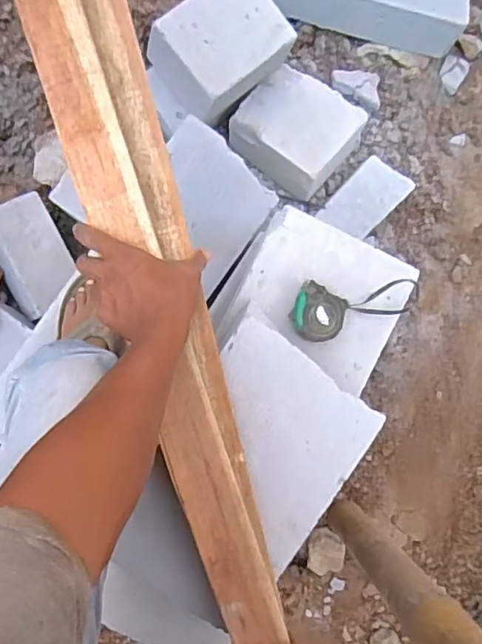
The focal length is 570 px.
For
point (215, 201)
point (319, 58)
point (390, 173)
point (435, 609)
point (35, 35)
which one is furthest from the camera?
point (319, 58)

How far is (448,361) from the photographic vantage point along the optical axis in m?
1.23

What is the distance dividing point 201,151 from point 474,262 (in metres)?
0.65

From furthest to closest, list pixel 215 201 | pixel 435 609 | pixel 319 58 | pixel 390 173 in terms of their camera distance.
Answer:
pixel 319 58 → pixel 390 173 → pixel 215 201 → pixel 435 609

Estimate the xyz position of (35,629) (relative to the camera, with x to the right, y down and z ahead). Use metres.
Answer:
(-0.090, 0.134, 0.236)

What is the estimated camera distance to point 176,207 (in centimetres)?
58.9

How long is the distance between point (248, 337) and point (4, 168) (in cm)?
66.3

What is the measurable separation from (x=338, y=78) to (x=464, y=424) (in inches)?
30.53

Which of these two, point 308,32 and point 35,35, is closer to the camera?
point 35,35

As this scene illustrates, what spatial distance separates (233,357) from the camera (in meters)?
0.63

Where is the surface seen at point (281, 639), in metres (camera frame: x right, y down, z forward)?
(0.041, 0.322, 0.562)

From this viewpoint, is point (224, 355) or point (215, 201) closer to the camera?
point (224, 355)

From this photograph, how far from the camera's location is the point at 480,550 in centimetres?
127.0

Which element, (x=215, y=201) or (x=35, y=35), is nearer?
(x=35, y=35)

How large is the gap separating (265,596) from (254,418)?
18.4cm

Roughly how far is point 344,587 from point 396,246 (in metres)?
0.75

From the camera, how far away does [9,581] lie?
247 mm

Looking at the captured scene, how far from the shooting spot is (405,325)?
3.946 ft

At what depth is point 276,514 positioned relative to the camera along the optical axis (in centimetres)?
63.1

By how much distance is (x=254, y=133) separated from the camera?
3.460 ft

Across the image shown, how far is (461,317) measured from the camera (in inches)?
48.27

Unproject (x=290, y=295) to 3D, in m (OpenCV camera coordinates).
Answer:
(0.060, -0.031, 0.720)

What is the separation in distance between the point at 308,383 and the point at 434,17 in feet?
2.97
